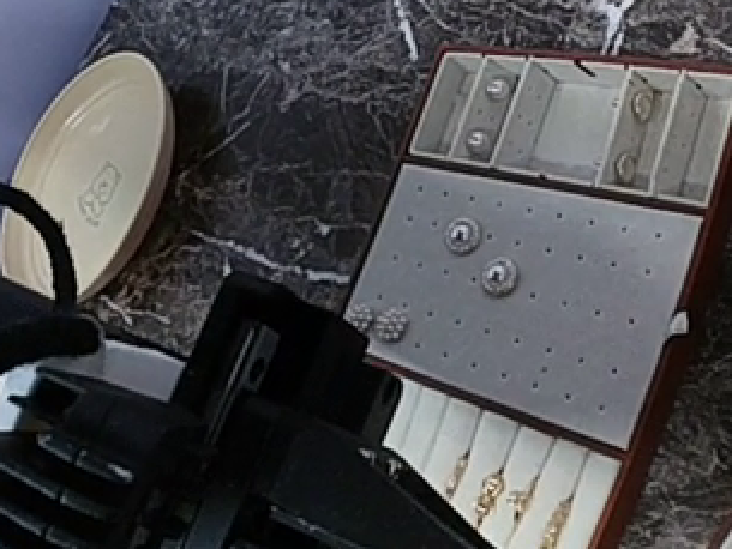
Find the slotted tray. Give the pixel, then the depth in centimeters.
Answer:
(538, 310), 31.1 centimeters

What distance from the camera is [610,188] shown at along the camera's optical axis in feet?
1.01

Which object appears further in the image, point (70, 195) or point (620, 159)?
point (70, 195)

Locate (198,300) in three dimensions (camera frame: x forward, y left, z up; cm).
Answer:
(47.2, 9.7, -1.6)

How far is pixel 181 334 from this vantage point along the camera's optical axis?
47.3 cm

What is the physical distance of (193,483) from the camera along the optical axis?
169 mm

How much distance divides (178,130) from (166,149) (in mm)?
40

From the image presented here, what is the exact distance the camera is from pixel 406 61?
0.43 meters

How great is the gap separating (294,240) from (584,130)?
0.554 feet

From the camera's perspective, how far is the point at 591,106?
345 millimetres

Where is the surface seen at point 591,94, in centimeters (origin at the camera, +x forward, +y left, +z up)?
(34.6, -10.0, 7.7)

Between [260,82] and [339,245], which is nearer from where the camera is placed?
[339,245]

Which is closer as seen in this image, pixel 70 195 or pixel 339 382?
pixel 339 382

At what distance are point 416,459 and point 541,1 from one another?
225 mm

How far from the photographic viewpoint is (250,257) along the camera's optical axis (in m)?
0.46

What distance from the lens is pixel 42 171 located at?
615 mm

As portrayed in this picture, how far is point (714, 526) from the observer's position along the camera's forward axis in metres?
0.27

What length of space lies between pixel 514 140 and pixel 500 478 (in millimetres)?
144
